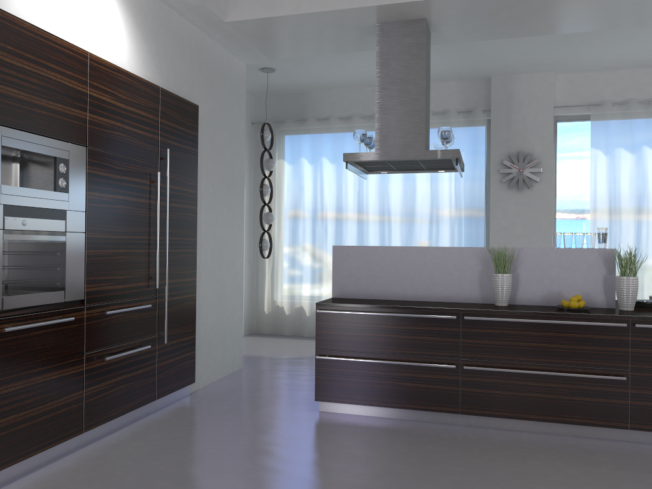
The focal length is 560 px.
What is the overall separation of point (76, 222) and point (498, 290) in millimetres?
2988

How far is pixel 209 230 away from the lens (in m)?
5.22

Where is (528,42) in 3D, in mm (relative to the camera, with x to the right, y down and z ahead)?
(2170, -2163, 6041)

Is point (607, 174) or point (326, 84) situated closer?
point (607, 174)

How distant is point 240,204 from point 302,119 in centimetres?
264

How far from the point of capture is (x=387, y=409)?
428 cm

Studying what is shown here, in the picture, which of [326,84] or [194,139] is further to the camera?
[326,84]

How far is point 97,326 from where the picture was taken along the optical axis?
3.66 meters

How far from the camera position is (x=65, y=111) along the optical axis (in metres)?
3.36

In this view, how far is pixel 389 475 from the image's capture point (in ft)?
10.5

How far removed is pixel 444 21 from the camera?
4760mm

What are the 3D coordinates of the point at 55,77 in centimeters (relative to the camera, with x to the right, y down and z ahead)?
(-157, -97, 328)

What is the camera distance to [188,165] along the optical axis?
473 centimetres

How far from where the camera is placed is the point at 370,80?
24.6 feet

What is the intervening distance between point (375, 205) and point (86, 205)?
470 centimetres

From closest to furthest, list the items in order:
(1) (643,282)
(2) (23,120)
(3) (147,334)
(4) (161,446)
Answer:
(2) (23,120) → (4) (161,446) → (3) (147,334) → (1) (643,282)

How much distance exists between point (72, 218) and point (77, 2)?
53.4 inches

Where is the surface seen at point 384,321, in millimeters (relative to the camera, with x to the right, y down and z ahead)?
(441, 579, 4227)

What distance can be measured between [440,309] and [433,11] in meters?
2.40

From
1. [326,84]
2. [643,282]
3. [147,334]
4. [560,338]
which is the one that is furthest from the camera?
[326,84]

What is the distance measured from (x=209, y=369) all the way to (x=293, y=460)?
6.78ft

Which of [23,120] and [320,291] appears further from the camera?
[320,291]

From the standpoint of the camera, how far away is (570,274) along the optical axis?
14.1 feet
